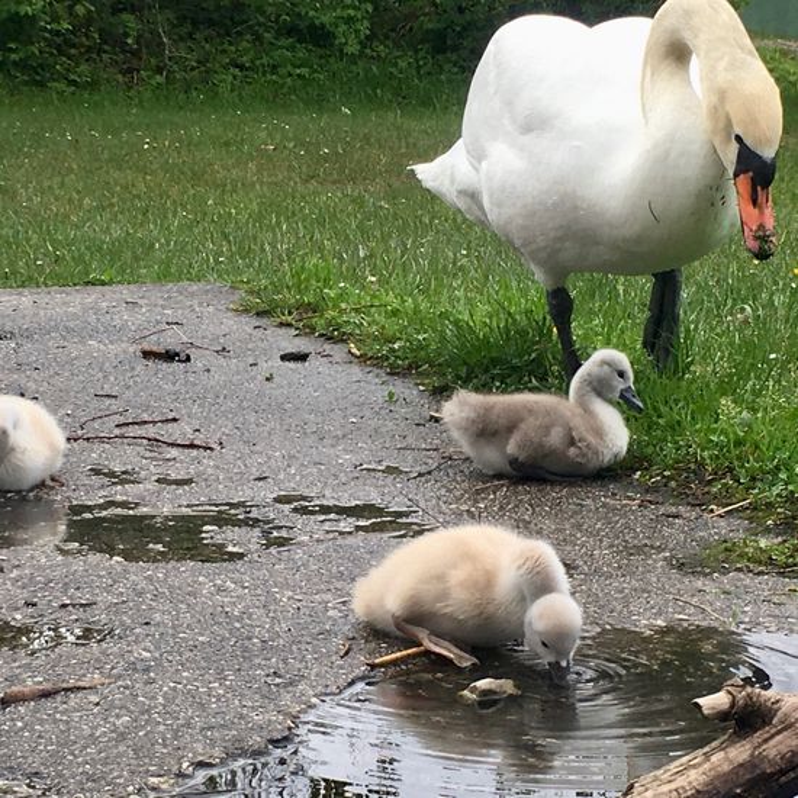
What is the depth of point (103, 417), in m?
6.008
